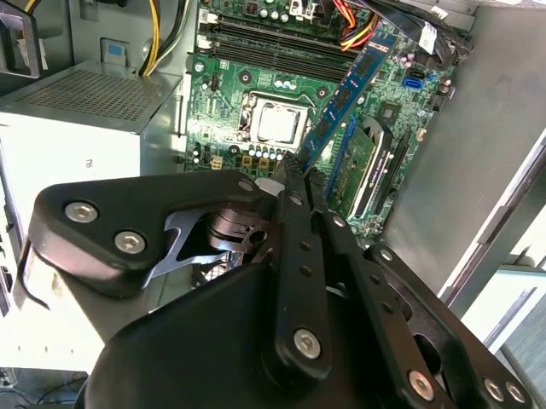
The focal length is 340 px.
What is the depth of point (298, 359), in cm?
6.1
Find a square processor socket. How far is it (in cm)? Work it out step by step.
Pixel: (279, 121)
Opposite edges: (274, 144), (282, 101)
Size in the image = √((282 - 274)² + (144 - 101)²) = 44 px
Real size ≈ 4.3 cm
Distance from the camera = focal length · real size / size in the image = 340 · 4.3 / 44 = 33.2 cm
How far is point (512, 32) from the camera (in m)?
0.262
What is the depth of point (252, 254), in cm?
11.3
